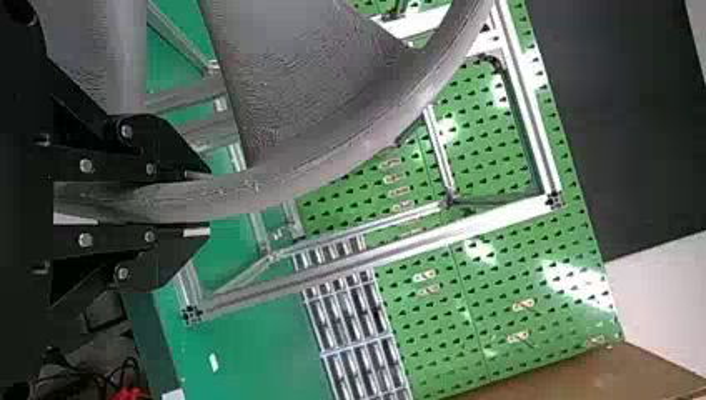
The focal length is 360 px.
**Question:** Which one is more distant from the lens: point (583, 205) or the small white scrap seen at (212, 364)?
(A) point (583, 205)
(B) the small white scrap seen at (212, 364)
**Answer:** A

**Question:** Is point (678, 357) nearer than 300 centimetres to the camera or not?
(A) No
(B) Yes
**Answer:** B

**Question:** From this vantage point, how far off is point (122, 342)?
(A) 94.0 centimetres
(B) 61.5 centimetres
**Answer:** A

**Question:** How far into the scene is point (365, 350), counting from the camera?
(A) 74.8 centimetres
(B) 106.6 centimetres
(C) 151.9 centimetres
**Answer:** B

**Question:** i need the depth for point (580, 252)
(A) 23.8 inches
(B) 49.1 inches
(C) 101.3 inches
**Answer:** B

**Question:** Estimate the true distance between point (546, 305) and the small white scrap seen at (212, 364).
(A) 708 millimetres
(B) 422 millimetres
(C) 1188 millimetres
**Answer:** C

